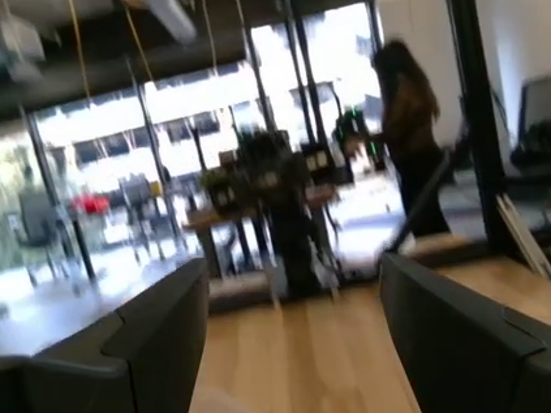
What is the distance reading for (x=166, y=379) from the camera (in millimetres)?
72

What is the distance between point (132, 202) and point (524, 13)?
3.986 metres

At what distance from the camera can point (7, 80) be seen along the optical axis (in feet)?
14.072

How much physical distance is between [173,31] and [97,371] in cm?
445.9

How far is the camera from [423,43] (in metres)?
3.811

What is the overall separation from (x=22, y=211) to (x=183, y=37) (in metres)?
2.534

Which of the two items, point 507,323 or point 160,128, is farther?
point 160,128

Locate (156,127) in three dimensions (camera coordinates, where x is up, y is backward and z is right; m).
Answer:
(0.826, -4.312, -1.236)

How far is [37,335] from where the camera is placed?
3.295 meters

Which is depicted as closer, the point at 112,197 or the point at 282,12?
the point at 282,12

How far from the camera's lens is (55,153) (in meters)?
4.384

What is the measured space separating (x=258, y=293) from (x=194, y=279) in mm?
735

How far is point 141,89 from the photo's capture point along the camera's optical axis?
14.021ft

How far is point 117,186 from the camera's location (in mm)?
4400

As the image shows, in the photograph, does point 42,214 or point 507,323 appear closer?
point 507,323

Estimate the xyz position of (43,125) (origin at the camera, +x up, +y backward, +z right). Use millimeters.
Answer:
(865, -4354, -2485)

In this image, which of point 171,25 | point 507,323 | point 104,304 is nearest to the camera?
point 507,323

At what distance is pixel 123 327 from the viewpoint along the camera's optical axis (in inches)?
2.64

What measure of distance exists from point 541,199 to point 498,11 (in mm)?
2082

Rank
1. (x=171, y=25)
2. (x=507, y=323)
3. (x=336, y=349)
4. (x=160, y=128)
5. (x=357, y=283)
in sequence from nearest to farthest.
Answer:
1. (x=507, y=323)
2. (x=336, y=349)
3. (x=357, y=283)
4. (x=171, y=25)
5. (x=160, y=128)

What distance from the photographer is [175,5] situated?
3.726 meters

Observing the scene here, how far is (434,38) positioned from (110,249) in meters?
3.791

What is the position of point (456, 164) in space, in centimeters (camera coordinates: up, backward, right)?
(7.3, -75.6, 31.7)
